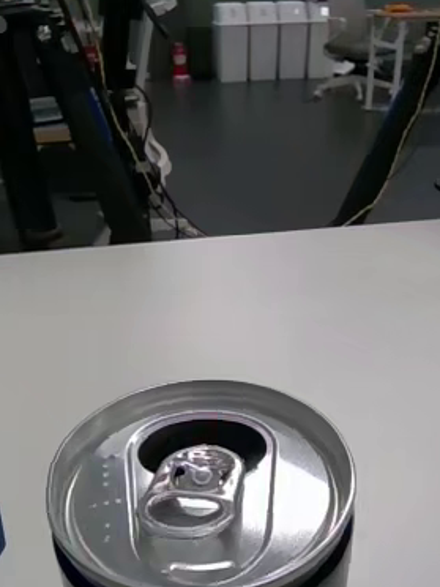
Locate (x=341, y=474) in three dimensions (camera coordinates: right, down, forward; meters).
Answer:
(0.020, 0.030, 0.101)

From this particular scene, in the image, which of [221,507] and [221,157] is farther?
[221,157]

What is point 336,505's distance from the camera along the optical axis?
0.312 feet

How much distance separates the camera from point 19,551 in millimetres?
209

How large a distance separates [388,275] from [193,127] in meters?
4.59

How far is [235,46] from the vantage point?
6.24 meters

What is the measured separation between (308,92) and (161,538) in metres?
6.20

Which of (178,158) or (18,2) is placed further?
(178,158)

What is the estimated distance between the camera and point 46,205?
0.71m

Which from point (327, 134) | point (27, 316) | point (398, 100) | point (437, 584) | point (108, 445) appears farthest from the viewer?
point (327, 134)

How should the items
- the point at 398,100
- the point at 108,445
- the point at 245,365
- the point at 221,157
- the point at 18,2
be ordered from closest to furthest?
the point at 108,445 → the point at 245,365 → the point at 18,2 → the point at 398,100 → the point at 221,157

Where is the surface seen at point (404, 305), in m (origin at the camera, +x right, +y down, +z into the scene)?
(0.110, 0.007, 0.367)

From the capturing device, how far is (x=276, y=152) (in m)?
4.06

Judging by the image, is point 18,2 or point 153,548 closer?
point 153,548

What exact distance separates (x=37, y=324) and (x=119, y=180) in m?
0.33

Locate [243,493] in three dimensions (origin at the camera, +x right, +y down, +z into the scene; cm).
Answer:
(0.4, 3.3, 10.0)

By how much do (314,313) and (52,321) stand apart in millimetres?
152

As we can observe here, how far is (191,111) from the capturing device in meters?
5.30

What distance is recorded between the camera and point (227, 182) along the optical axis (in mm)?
3515

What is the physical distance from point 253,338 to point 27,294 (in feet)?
0.50

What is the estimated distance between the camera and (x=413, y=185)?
334.2 centimetres

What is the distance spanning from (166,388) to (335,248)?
1.104 ft

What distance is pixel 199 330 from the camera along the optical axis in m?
0.35
